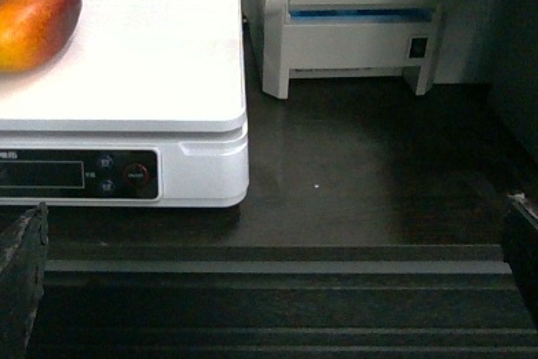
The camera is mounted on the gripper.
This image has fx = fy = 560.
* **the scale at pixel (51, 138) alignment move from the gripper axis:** left by 12.4 cm / down by 14.1 cm
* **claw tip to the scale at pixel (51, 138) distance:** 29.9 cm
